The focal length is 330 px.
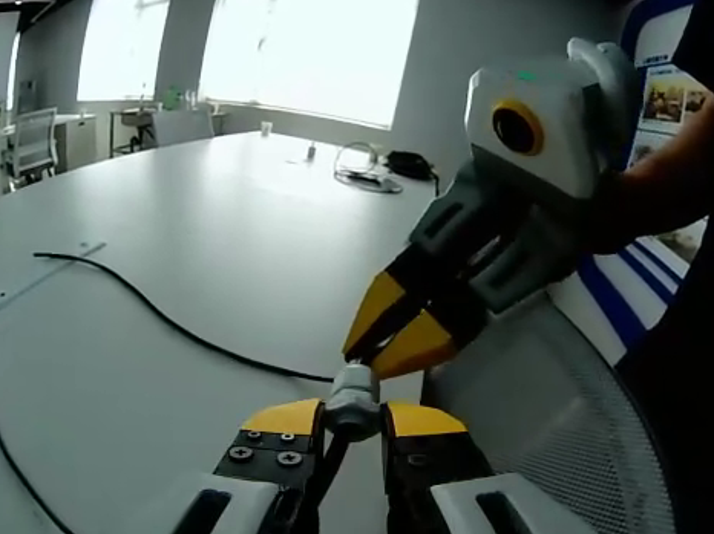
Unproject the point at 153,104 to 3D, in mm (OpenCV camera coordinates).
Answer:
(-2211, -1755, 2695)

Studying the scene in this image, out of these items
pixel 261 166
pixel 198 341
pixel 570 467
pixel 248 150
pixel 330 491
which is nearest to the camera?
pixel 570 467

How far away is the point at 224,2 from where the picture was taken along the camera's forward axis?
7.128 ft

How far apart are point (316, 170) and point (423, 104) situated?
1.445 metres

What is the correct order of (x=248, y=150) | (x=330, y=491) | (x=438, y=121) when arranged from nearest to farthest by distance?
(x=330, y=491)
(x=248, y=150)
(x=438, y=121)

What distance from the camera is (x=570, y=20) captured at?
1532mm

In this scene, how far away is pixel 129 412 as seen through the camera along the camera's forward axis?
236mm

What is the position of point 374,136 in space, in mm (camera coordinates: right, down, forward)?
(141, -1022, 2402)

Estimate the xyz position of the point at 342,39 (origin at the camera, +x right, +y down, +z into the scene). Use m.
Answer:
(-0.112, -1.854, 2.163)

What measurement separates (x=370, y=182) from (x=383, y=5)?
75.66 inches

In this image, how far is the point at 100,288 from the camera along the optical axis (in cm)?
36.8

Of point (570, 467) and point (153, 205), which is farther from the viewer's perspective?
point (153, 205)

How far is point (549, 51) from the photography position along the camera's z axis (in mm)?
1708

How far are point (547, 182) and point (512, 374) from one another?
0.745 feet

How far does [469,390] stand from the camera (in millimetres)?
324

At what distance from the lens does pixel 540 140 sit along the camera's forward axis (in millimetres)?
111

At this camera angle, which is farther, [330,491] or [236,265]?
[236,265]

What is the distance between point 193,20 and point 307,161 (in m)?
2.651

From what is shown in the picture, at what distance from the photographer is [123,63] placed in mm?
2604

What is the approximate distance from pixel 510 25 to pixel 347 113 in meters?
1.541

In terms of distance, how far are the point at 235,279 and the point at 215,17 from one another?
3.235 metres

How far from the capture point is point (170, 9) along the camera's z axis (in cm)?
222.5

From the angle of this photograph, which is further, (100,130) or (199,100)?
(100,130)
